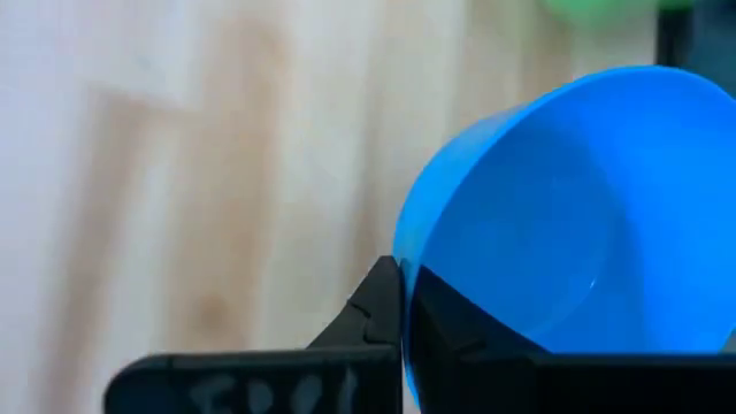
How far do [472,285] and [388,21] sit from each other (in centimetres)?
14.5

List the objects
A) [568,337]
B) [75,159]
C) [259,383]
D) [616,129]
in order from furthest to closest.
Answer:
[75,159] > [568,337] > [616,129] > [259,383]

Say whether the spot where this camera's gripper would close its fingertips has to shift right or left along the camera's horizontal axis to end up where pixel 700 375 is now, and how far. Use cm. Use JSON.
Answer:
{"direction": "right", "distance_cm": 2.2}

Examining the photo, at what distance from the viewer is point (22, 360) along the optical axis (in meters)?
0.158

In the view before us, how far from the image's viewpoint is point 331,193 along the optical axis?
190 millimetres

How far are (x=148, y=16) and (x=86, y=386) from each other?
17.0 centimetres

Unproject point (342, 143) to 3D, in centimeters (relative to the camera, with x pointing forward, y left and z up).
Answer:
(19.2, 1.5, 3.5)

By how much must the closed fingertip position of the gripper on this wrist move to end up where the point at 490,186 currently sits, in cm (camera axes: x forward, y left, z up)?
(2.3, -3.2, 2.7)

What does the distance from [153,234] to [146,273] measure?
0.059 feet

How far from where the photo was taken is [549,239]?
0.142 metres

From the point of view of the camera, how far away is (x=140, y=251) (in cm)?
16.9

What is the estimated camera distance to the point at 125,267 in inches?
6.61

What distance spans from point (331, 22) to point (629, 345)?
0.637 ft

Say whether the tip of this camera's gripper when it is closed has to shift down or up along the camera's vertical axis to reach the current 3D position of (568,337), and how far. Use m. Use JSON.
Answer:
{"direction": "down", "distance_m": 0.030}

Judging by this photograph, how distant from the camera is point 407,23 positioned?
0.660 ft

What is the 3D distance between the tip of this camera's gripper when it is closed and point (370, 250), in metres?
0.085

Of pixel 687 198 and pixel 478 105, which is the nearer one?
pixel 687 198

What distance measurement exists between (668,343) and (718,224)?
0.043 meters

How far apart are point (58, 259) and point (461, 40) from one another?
22.6 cm

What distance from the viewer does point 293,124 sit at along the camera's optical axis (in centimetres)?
18.6

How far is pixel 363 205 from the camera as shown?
0.635 ft

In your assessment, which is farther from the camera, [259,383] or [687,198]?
[687,198]

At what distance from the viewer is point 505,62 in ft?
0.703

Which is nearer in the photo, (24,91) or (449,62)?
(24,91)

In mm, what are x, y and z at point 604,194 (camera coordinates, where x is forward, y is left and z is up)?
(138, -87, 6)

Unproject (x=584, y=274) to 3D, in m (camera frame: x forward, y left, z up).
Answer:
(0.147, -0.085, -0.025)

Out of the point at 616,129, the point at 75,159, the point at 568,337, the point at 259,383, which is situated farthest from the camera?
the point at 75,159
